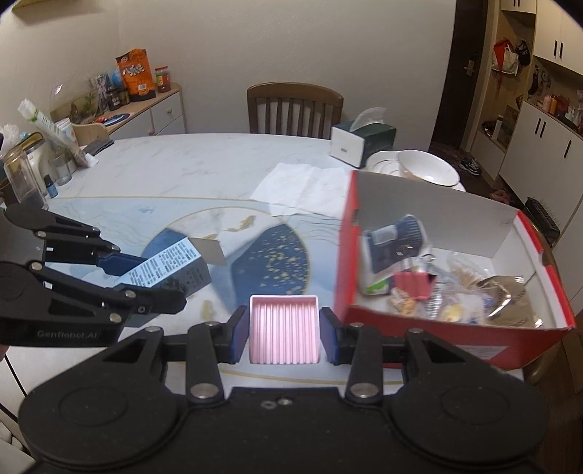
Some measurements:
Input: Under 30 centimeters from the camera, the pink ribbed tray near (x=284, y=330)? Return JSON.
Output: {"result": true}
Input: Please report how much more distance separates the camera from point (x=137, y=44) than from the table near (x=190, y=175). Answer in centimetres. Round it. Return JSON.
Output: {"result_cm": 41}
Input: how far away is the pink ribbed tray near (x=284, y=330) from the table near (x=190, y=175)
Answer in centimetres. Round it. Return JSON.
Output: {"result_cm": 47}
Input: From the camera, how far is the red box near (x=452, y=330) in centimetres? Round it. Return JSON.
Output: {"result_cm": 18}
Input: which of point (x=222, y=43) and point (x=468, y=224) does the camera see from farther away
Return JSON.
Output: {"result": "point (x=222, y=43)"}
